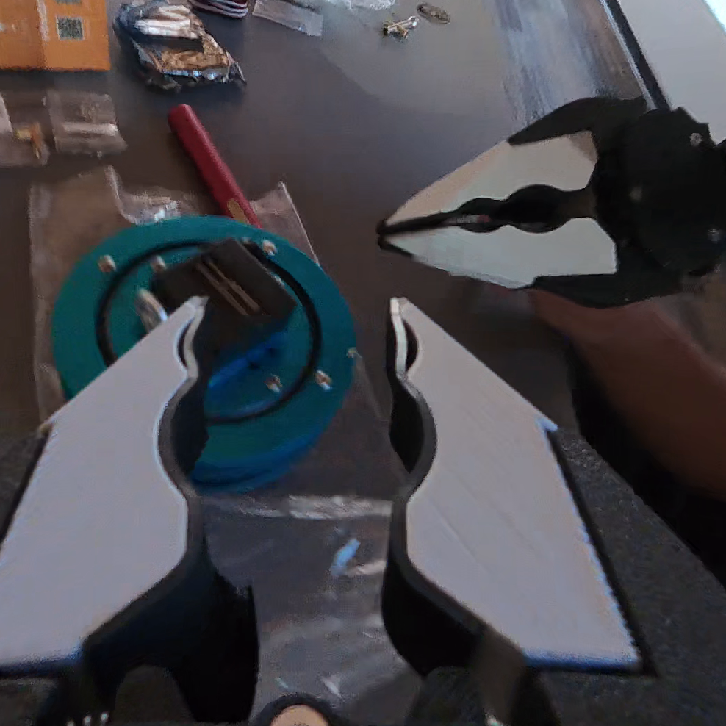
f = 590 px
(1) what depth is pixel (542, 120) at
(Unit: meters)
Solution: 0.255 m
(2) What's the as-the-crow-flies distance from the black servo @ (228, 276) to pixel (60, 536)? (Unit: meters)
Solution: 0.157 m
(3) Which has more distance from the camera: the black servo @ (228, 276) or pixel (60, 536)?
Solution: The black servo @ (228, 276)
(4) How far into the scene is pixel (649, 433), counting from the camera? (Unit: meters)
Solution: 0.430 m
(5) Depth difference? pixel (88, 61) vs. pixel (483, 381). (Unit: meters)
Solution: 0.283 m
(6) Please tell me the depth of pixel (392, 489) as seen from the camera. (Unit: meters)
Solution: 0.304 m
